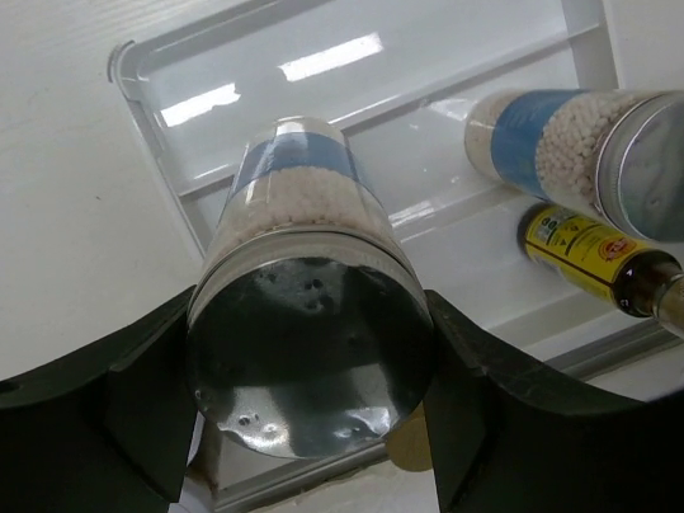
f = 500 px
At what distance from the camera does the white shaker jar at (302, 315) appear? Answer: 10.9cm.
If you measured straight from the white tray at (353, 10) to point (443, 147) with a ruler, what would you get? Answer: Around 10.2cm.
how far the white shaker jar at (302, 315) from point (414, 339) Answer: That's roughly 2.6cm.
